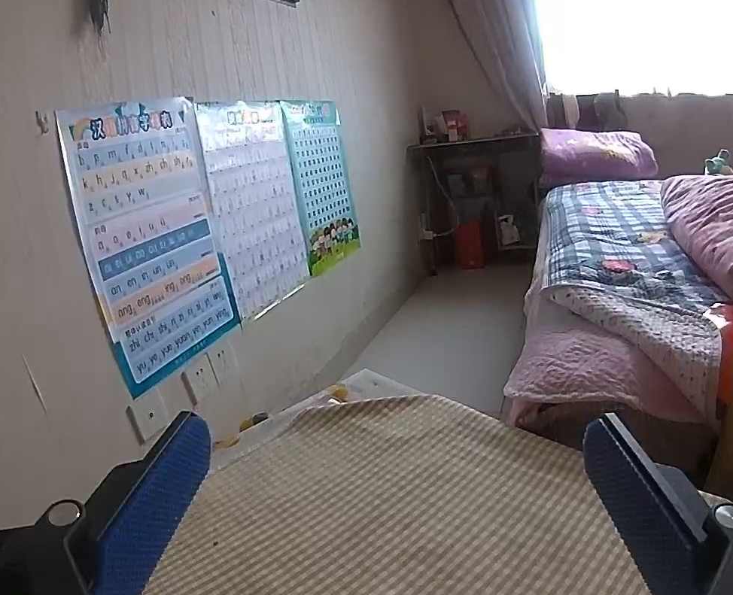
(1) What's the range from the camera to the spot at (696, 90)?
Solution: 2025 millimeters
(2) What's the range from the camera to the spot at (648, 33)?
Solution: 2018 millimeters
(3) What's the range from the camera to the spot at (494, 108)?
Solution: 2522 millimeters
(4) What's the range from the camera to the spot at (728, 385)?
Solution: 399 millimeters
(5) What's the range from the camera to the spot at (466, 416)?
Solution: 545 millimeters
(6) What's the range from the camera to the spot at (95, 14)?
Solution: 690 millimeters
